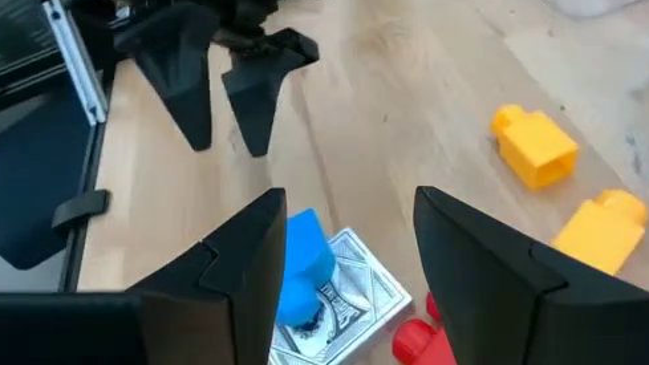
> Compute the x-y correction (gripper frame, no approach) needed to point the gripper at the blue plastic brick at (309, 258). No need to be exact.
1 cm left; 11 cm down
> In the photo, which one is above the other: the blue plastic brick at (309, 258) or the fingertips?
the fingertips
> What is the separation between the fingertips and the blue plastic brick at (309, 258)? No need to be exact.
16 cm
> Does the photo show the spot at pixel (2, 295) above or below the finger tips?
below
